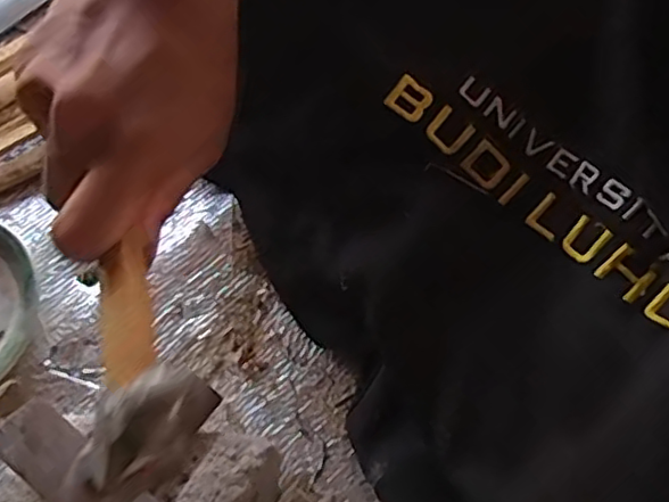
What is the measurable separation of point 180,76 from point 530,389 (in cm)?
20.6

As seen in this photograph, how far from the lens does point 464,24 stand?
35.4 cm

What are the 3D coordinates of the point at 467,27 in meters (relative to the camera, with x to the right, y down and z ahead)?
(0.071, -0.118, 0.354)

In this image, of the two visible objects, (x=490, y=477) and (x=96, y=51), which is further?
(x=490, y=477)

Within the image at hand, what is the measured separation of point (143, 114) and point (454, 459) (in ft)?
0.657

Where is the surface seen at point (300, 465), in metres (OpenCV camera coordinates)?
(-0.018, 0.124, 0.409)

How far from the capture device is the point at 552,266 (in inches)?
13.13

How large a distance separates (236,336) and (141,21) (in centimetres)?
23.2

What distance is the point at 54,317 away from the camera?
1.536 ft

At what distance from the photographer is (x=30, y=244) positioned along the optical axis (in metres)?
0.494

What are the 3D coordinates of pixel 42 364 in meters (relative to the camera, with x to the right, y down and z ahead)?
(-0.181, 0.071, 0.451)

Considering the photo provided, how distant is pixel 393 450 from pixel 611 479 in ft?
0.407

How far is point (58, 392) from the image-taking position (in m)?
0.443

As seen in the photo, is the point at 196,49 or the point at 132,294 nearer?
the point at 132,294

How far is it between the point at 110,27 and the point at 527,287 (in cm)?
22.0

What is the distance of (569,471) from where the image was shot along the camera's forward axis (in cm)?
28.5

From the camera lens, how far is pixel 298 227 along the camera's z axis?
39.9cm

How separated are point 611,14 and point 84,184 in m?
0.276

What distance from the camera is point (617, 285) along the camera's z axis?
12.27 inches

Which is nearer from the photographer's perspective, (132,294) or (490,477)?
(132,294)

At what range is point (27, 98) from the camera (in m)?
0.255
